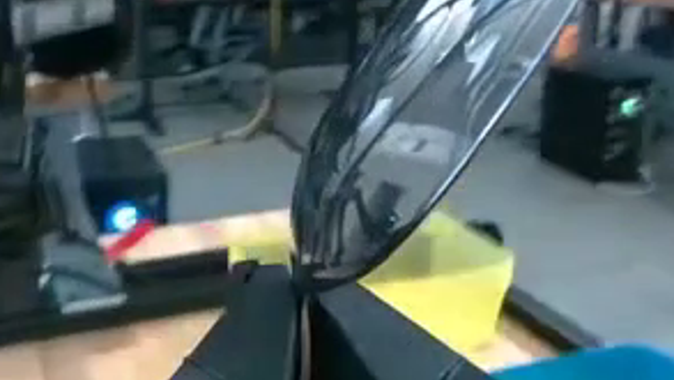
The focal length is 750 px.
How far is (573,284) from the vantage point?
2.584m

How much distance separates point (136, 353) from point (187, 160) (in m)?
3.236

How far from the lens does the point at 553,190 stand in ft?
11.438

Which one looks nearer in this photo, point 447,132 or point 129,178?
point 447,132

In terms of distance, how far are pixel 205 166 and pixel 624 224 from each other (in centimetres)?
184.2

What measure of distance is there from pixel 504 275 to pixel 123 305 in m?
0.288

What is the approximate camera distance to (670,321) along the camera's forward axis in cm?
237.1

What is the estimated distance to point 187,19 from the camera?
155.42 inches

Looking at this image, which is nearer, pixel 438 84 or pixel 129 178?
pixel 438 84

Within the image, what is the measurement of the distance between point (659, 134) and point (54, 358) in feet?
12.693

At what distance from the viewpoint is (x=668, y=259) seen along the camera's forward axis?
2.785m

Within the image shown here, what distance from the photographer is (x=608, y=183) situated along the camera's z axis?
354.6 cm

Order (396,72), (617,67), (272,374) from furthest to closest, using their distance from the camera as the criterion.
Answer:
(617,67), (396,72), (272,374)

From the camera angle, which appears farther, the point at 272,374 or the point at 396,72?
the point at 396,72

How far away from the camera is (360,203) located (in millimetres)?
93

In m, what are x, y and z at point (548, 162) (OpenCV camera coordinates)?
(0.999, -0.136, 3.756)

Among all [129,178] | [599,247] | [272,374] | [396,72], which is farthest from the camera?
[599,247]

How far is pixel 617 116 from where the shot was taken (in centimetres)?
342.8

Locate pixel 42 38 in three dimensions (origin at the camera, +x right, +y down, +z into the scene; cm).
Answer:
(-11.4, -5.9, 27.8)

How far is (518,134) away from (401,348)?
13.984 feet

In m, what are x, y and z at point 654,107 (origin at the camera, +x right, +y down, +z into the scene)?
(1.381, -0.368, 3.487)

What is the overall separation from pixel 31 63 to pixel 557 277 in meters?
2.526

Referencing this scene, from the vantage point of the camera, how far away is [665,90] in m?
3.497
